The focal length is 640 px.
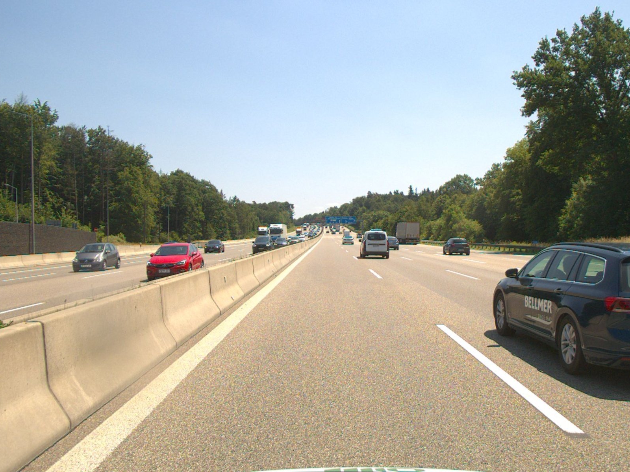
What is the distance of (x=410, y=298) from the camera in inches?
600

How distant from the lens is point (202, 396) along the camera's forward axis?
6.00 meters

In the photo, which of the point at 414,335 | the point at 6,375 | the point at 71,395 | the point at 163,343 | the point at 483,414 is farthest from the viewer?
the point at 414,335

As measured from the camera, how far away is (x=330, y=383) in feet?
21.5

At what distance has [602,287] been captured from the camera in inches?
259

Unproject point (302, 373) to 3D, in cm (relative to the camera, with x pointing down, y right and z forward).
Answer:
(145, -14, 702)

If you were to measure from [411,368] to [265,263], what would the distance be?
15.5m

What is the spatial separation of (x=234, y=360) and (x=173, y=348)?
901 millimetres

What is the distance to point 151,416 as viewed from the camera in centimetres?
543

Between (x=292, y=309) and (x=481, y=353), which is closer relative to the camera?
(x=481, y=353)

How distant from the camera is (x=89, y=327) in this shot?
5.79 metres

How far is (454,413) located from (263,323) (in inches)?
225

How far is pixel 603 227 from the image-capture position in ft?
232

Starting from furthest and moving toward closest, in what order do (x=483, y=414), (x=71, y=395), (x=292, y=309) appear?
(x=292, y=309) → (x=483, y=414) → (x=71, y=395)

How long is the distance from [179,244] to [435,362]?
2345 centimetres

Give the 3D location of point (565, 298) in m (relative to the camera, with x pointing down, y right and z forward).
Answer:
(0.68, 2.88, 7.22)

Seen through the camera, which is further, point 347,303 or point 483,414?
point 347,303

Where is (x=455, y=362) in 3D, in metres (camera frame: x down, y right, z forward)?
(1.46, 1.70, 7.62)

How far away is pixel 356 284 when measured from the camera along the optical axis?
63.1 feet

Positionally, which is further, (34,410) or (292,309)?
(292,309)

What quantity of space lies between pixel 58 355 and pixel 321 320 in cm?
648

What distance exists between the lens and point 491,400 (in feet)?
19.4

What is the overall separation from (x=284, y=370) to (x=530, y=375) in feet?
9.02
